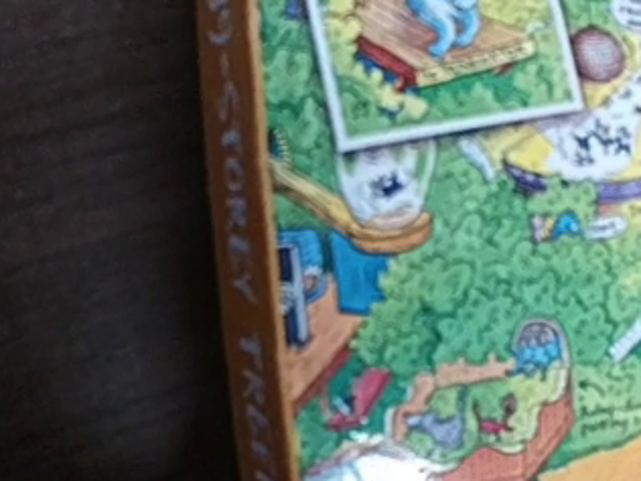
Let me know the depth of point column 232, row 25.
Options: 5.7 centimeters | 8.3 centimeters
8.3 centimeters
What's the range from the camera to point column 343, row 157?
Options: 4.1 centimeters | 8.6 centimeters | 2.0 centimeters
8.6 centimeters
how far away is point column 319, row 240 from the camera in this shot
Options: 5.3 centimeters | 8.5 centimeters | 13.8 centimeters | 22.2 centimeters
8.5 centimeters
I need to know if point column 315, row 295 is closer than 10 centimeters to the camera.
Options: Yes | No
Yes
